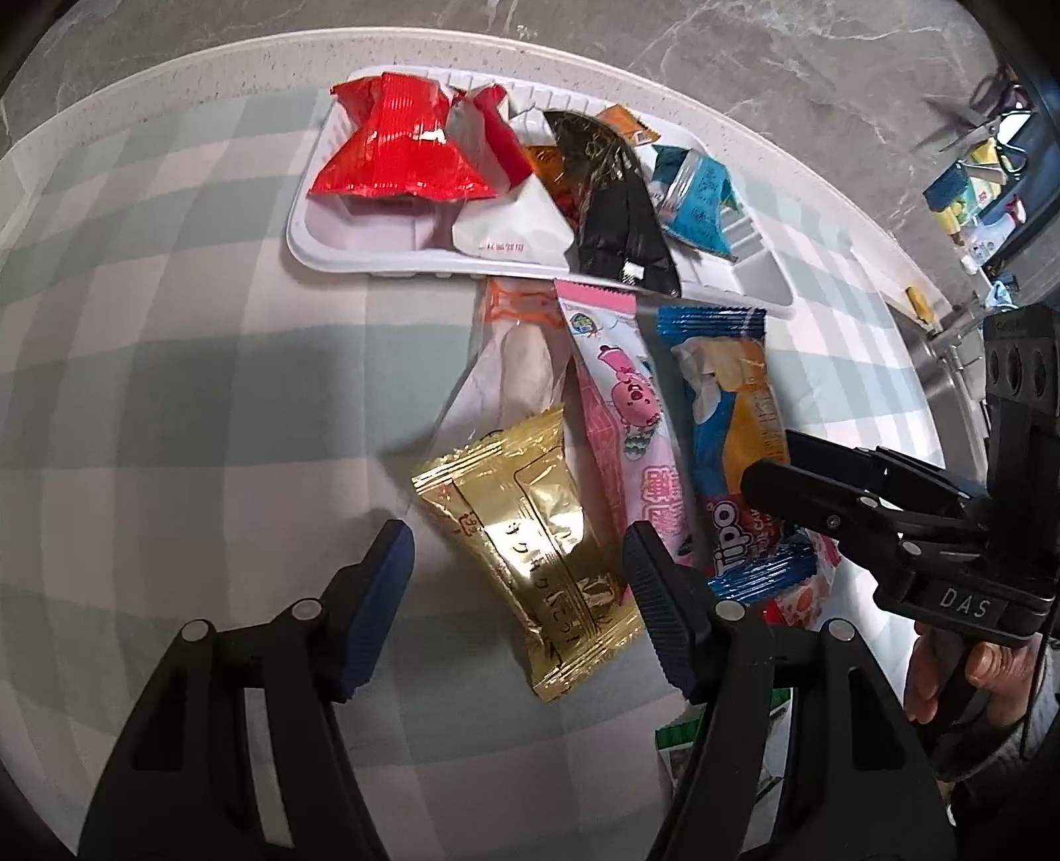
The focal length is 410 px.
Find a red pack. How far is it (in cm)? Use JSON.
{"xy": [399, 150], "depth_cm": 15.3}
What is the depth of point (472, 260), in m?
0.157
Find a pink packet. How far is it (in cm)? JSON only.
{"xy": [631, 440], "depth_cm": 15.5}
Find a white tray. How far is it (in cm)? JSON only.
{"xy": [332, 231], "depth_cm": 17.7}
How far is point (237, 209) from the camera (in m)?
0.169
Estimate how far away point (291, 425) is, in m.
0.144
